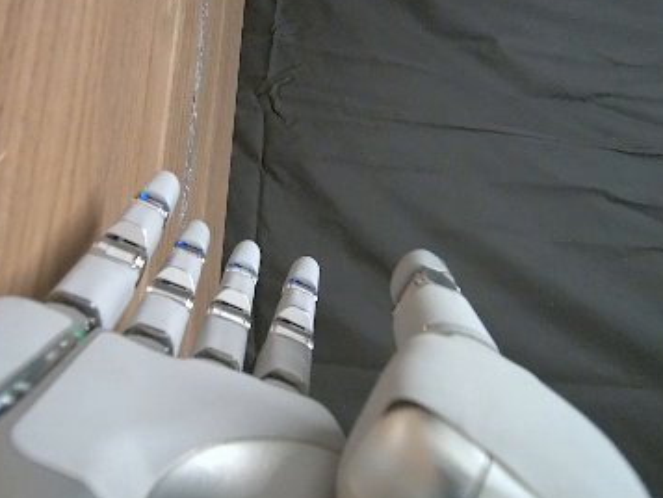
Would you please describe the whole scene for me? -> A pale robotic hand with four fingers and a thumb reaches in from the bottom of the view. Behind it, a brown wood-grain surface runs along the left, and wrinkled dark fabric-like material fills the rest. The hand is open and isn't holding anything.
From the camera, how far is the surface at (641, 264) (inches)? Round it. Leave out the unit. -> 30
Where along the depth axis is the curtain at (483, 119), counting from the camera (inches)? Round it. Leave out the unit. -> 30
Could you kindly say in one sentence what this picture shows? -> The picture shows an open, light-coloured robotic hand in front of a wood-grain surface and a wrinkled dark sheet of material.
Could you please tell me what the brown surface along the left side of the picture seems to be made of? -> Wood, or a wood-look material
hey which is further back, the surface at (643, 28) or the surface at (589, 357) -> surface at (643, 28)
